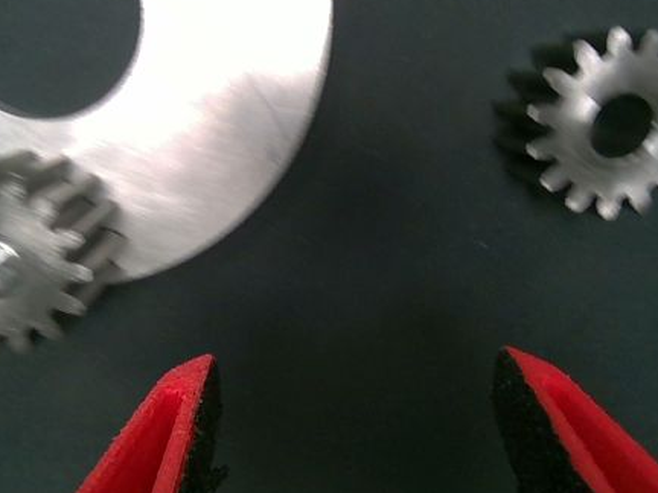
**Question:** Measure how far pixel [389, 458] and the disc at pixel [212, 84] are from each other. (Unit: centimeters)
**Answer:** 11.8 centimetres

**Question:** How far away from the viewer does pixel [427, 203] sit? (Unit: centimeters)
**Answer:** 15.6 centimetres

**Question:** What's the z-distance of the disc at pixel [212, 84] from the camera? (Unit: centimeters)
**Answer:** 13.9 centimetres

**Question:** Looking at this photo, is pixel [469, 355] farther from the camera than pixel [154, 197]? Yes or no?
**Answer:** Yes

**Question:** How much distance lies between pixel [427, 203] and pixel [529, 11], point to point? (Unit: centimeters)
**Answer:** 5.3 centimetres

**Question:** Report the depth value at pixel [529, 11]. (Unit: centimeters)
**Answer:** 14.4 centimetres

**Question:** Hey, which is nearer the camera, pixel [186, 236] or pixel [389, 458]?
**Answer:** Pixel [186, 236]

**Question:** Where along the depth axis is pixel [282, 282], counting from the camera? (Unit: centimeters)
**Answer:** 15.9 centimetres

